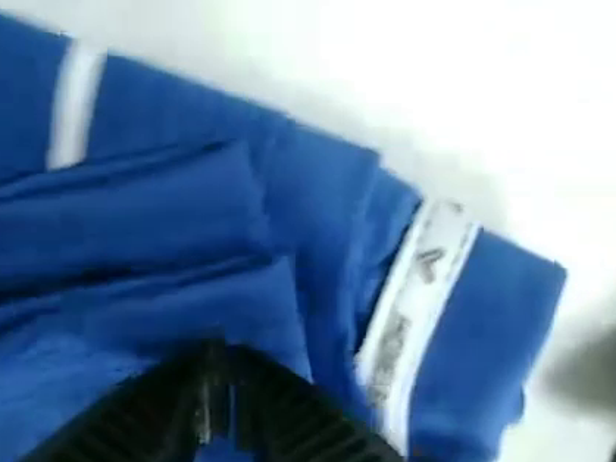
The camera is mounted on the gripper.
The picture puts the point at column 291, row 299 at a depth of 12.4 cm.
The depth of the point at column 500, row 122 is 13.0 cm.
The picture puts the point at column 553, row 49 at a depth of 12.7 cm.
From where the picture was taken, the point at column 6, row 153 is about 12.0 cm away.
